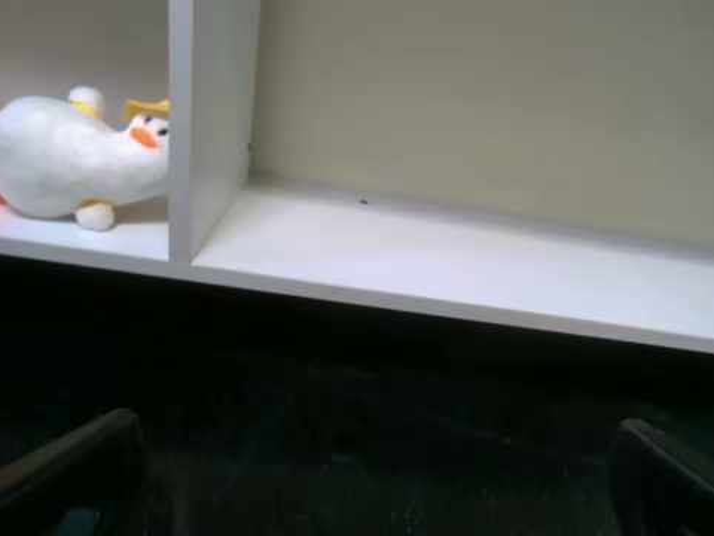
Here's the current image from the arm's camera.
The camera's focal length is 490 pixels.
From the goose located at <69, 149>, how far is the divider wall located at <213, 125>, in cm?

Roughly 8.9 centimetres in a straight line.

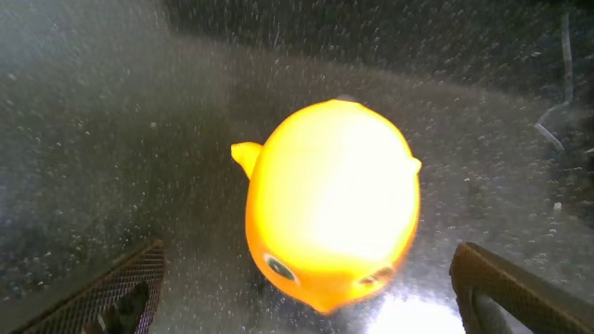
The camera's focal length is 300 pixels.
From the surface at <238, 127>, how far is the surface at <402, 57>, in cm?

Roughly 14.4 centimetres in a straight line.

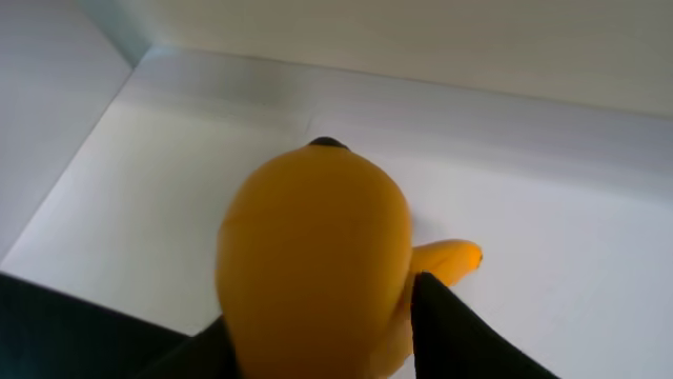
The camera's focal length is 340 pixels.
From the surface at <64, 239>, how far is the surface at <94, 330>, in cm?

Roughly 6.4 centimetres in a straight line.

